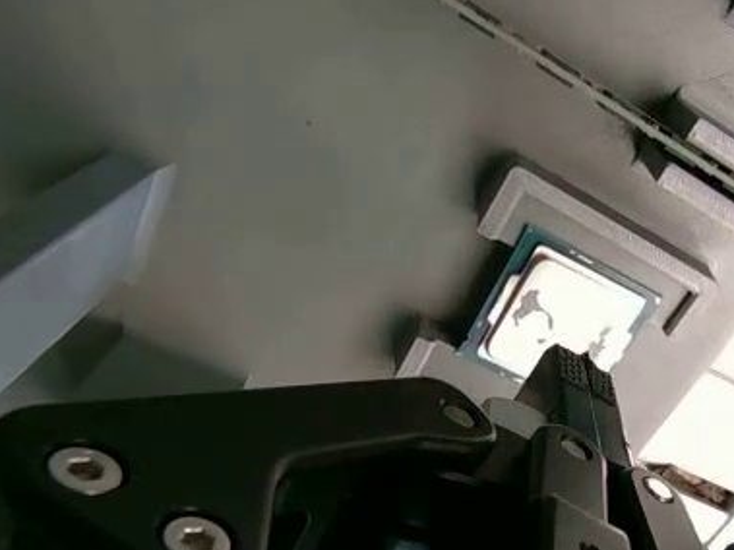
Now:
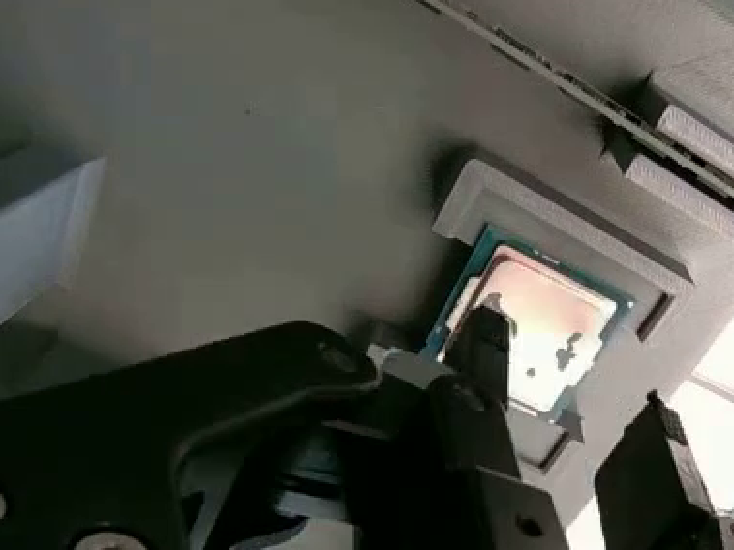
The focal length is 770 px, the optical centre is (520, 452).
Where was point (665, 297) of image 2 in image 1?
[689, 294]
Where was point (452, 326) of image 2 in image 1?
[493, 321]
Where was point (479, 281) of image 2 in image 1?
[519, 279]
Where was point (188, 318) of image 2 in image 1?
[245, 314]
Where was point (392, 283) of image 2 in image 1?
[435, 281]
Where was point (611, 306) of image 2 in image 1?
[639, 302]
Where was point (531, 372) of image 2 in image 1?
hidden
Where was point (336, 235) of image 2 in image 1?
[385, 236]
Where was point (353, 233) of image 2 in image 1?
[401, 235]
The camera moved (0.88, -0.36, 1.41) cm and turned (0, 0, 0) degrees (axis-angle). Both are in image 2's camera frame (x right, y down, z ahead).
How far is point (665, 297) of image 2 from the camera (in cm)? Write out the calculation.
Same point in image 1: (689, 294)
Lens distortion: small
Without the rotation = (689, 294) rotated by (0, 0, 0) degrees = (689, 294)
Parallax in x = 689 - 665 = 24 px
Pixels from centre = 689 - 520 = 169 px
Depth = (focal length * move right - pixels from centre * move ahead) / parallax = (770 * 0.88 - 169 * 1.41) / 24 = (677.6 - 238.29) / 24 = 439.31 / 24 = 18.3 cm
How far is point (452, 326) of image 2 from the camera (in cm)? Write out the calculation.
Same point in image 1: (493, 321)
Lens distortion: small
Without the rotation = (493, 321) rotated by (0, 0, 0) degrees = (493, 321)
Parallax in x = 493 - 452 = 41 px
Pixels from centre = 493 - 520 = -27 px
Depth = (focal length * move right - pixels from centre * move ahead) / parallax = (770 * 0.88 - (-27) * 1.41) / 41 = (677.6 - (-38.07)) / 41 = 715.67 / 41 = 17.5 cm
